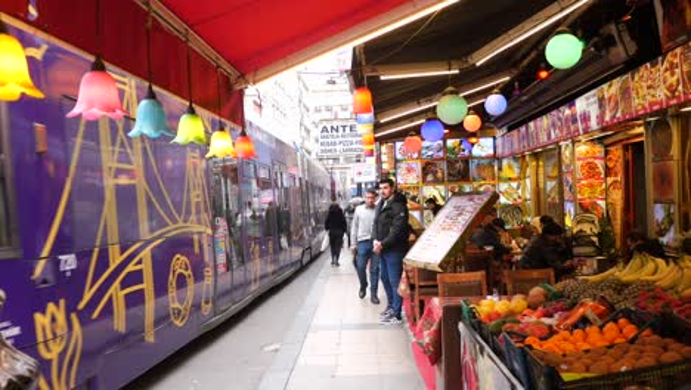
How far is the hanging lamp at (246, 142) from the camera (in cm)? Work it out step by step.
Opposite edges: (244, 128), (244, 159)
Actual size ~ 41.1 cm
Size in pixels = 159 - 128 = 31 px
Focal length ~ 610 px
Depth = focal length * actual size / size in pixels = 610 * 41.1 / 31 = 808.7 cm
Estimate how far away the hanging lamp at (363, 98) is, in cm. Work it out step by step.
Opposite edges: (362, 86), (362, 113)
Actual size ~ 41.4 cm
Size in pixels = 113 - 86 = 27 px
Depth = focal length * actual size / size in pixels = 610 * 41.4 / 27 = 935.3 cm
